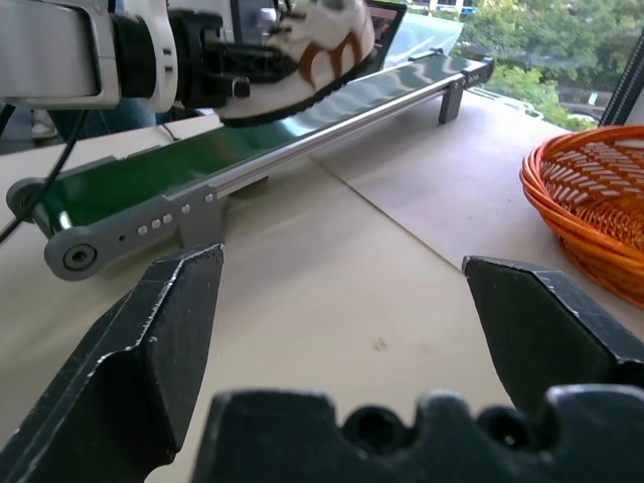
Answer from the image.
pixel column 546, row 143-pixel column 186, row 95 closer to camera: Pixel column 186, row 95.
pixel column 82, row 193 z distance from camera: 0.268 m.
depth excess of pixel column 139, row 202 over pixel column 487, row 266: 0.172 m.
camera-to-pixel column 126, row 71 distance: 0.238 m.
